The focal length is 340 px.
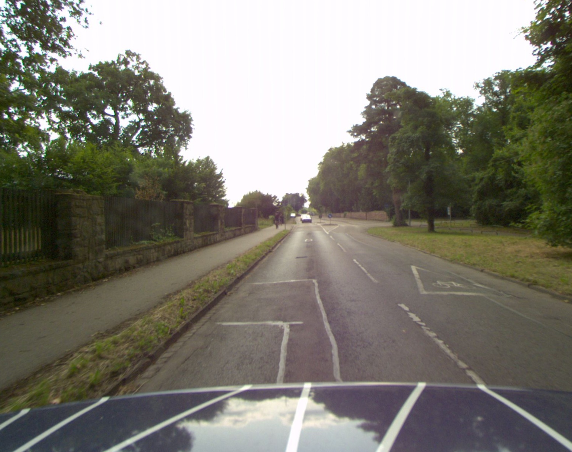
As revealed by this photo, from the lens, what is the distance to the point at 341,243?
18.7m

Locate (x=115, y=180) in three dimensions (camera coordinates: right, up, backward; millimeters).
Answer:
(-14937, 4115, -30897)

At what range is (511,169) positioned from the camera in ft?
85.3

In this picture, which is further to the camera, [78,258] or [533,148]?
[533,148]

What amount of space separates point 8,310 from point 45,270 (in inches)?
40.7

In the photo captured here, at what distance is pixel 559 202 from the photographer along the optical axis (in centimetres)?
922

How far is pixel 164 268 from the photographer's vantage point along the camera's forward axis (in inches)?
414

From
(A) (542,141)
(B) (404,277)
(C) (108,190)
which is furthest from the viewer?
(C) (108,190)

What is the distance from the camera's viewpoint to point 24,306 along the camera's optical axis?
6007 millimetres

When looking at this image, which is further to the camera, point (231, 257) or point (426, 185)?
point (426, 185)

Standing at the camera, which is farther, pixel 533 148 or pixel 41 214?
pixel 533 148

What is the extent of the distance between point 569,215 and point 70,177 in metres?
34.6

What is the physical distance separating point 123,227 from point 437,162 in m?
20.3

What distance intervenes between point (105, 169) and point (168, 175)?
5.32 meters

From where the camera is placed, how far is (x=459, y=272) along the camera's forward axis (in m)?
9.68

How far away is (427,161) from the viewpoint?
80.5ft

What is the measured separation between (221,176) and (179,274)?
101ft

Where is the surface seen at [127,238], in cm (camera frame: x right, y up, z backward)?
(-436, -33, -973)

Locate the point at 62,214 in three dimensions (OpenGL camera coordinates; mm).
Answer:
(-4394, 243, -6997)

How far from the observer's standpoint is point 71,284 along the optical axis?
282 inches

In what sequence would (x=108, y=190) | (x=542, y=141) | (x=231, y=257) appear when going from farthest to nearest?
1. (x=108, y=190)
2. (x=231, y=257)
3. (x=542, y=141)

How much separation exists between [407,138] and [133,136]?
4033 centimetres

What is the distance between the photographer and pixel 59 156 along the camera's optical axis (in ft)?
95.7
